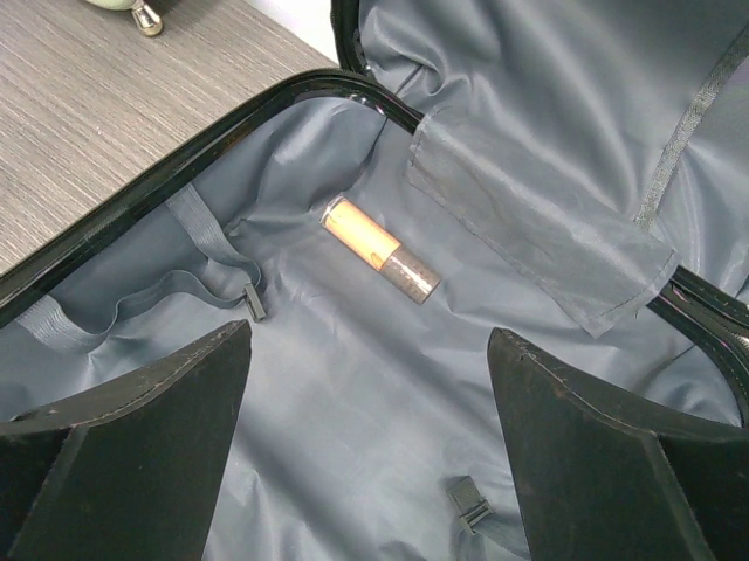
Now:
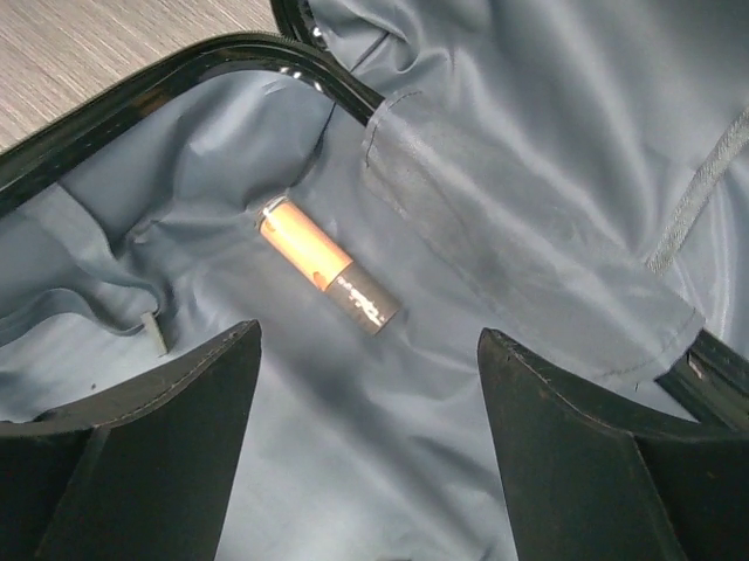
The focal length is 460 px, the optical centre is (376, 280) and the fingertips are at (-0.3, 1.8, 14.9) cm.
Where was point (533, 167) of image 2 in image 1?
[540, 155]
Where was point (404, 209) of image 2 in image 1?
[442, 197]
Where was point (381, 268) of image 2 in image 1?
[424, 248]
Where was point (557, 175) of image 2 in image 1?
[559, 160]
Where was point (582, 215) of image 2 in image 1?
[582, 189]
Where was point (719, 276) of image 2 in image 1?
[690, 226]
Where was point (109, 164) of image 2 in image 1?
[224, 168]
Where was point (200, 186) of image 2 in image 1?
[278, 190]
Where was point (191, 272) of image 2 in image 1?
[276, 257]
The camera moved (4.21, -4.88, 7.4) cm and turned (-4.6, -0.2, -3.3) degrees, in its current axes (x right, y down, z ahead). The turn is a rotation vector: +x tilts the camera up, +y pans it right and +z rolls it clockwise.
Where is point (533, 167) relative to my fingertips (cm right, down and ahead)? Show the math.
Match in image 1: (540, 155)
Lens distortion: small
Without the rotation = (540, 155) rotated by (4.6, 0.2, 3.3) degrees = (554, 124)
Parallax in y = 124 - 167 = -43 px
Pixels from centre = 124 - 280 = -156 px
Depth = (focal length * move down - pixels from centre * move ahead) / parallax = (460 * (-4.88) - (-156) * 7.4) / (-43) = (-2244.8 - (-1154.4)) / (-43) = -1090.4 / (-43) = 25.4 cm
Right of the camera = (x - centre x) * depth / focal length = (533 - 376) * 25.4 / 460 = 8.7 cm
Down from the camera = (y - centre y) * depth / focal length = (167 - 280) * 25.4 / 460 = -6.2 cm
From the fingertips = (right, down, depth) - fingertips = (8.7, -6.2, 25.4) - (-0.3, 1.8, 14.9) = (9.0, -8.0, 10.5) cm
Between the fingers? no
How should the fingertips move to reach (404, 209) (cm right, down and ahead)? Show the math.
Match in image 1: (442, 197)
Lens distortion: small
Without the rotation = (442, 197) rotated by (4.6, 0.2, 3.3) degrees = (451, 162)
Parallax in x = 451 - 404 = 47 px
Pixels from centre = 451 - 376 = 75 px
Depth = (focal length * move right - pixels from centre * move ahead) / parallax = (460 * 4.21 - 75 * 7.4) / 47 = (1936.6 - 555) / 47 = 1381.6 / 47 = 29.4 cm
Right of the camera = (x - centre x) * depth / focal length = (404 - 376) * 29.4 / 460 = 1.8 cm
Down from the camera = (y - centre y) * depth / focal length = (209 - 280) * 29.4 / 460 = -4.5 cm
From the fingertips = (right, down, depth) - fingertips = (1.8, -4.5, 29.4) - (-0.3, 1.8, 14.9) = (2.1, -6.3, 14.5) cm
Between the fingers? no
